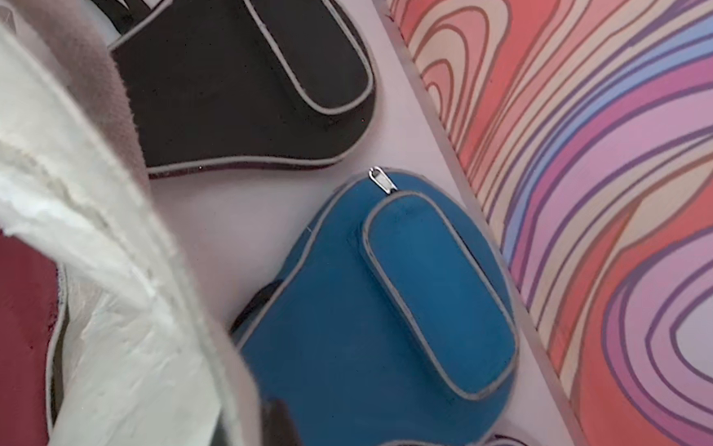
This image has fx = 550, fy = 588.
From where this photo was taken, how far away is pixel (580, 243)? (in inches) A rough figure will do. 22 inches.
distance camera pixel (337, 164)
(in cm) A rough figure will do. 50 centimeters.
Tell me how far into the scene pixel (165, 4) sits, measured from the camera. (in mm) 405 millimeters.
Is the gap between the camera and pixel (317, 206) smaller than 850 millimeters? Yes.
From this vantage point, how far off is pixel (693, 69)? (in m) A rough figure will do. 0.45 meters.
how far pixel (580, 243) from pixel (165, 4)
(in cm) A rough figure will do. 42 centimeters.
